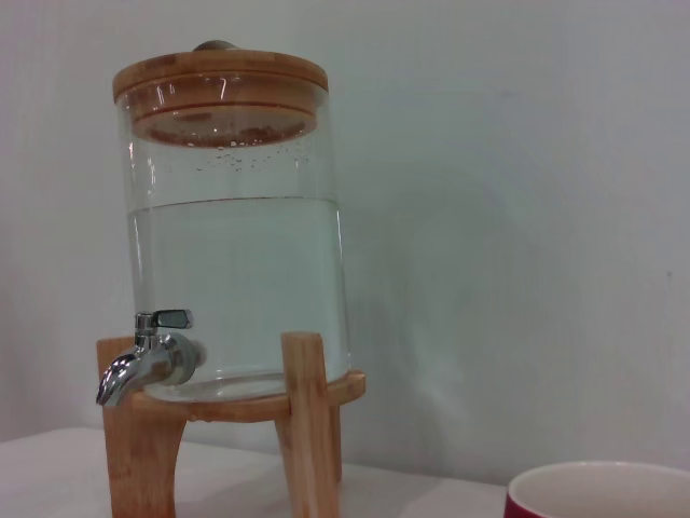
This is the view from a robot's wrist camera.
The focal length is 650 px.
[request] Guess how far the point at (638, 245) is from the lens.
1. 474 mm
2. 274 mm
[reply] 1.
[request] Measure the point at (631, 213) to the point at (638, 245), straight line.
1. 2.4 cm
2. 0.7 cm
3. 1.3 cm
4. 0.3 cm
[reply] 1.
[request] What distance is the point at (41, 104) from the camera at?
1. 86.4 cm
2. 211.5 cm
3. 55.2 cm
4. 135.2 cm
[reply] 1.
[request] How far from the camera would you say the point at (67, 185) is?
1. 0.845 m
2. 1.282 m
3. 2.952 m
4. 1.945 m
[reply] 1.
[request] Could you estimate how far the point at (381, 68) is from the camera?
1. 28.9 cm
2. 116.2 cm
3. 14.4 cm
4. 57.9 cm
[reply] 4.
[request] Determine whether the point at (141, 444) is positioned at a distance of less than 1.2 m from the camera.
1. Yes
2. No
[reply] 1.
